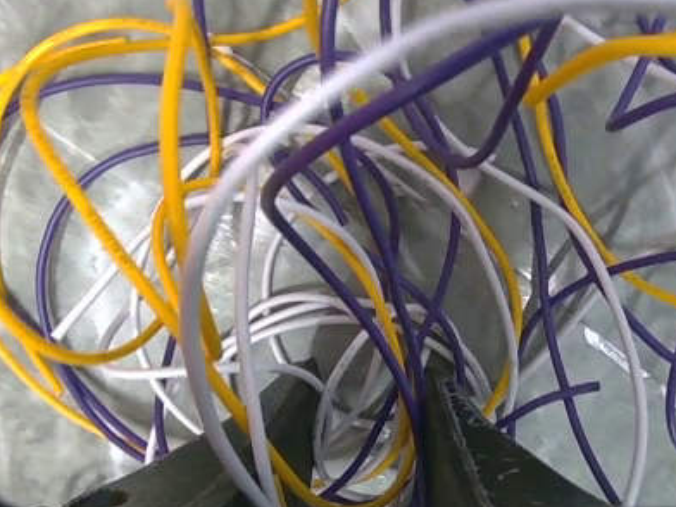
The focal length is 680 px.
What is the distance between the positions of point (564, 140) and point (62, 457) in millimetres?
140

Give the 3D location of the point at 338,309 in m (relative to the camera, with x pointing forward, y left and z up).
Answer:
(0.148, 0.000, -0.012)

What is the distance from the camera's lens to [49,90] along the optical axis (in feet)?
0.472

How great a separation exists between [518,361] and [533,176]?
39 mm

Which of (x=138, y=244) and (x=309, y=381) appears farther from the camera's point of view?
(x=138, y=244)

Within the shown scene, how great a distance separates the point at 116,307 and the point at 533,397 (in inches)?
3.81

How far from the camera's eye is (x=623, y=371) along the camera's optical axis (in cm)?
14.4

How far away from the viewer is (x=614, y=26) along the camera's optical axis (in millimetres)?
126

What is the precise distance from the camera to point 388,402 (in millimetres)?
148

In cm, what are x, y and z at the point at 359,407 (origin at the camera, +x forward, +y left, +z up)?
(15.3, -0.5, -3.5)

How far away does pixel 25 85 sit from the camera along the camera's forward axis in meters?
0.143

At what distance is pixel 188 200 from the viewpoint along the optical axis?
5.51 inches

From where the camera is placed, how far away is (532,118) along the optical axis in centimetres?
13.2

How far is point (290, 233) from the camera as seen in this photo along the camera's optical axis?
0.134 metres

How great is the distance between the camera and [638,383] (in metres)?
0.133

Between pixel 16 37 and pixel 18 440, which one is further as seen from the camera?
pixel 18 440

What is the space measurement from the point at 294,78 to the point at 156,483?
0.084 metres

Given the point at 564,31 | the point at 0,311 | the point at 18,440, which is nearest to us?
the point at 564,31

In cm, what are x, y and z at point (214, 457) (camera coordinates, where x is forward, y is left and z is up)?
(9.1, 1.7, -2.8)

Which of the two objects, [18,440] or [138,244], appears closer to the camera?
[138,244]

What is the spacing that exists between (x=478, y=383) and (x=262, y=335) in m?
0.049

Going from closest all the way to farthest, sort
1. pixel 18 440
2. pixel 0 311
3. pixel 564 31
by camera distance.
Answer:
pixel 564 31, pixel 0 311, pixel 18 440

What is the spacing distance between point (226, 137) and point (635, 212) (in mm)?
85
